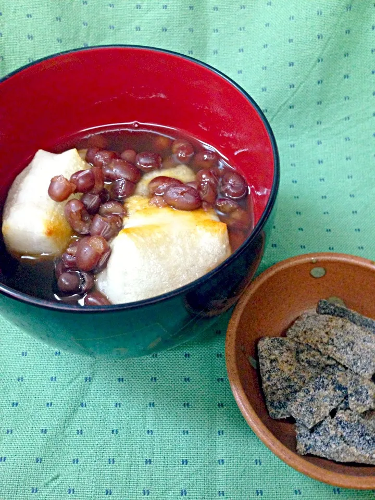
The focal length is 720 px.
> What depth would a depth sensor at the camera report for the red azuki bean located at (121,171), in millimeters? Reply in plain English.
I'd say 272 millimeters.
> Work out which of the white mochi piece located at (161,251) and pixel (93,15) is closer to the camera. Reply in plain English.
The white mochi piece located at (161,251) sits closer.
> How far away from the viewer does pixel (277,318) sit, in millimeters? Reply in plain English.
Looks like 283 millimeters.
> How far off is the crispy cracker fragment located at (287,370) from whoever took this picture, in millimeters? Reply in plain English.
That's 255 millimeters.
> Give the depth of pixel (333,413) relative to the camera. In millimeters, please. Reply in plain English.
About 252 millimeters from the camera.
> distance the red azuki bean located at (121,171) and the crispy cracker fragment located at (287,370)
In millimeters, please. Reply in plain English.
They're about 97 millimeters apart.
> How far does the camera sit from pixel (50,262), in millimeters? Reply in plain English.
Approximately 260 millimeters.
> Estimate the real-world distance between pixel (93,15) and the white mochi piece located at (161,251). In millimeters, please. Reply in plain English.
I'd say 145 millimeters.
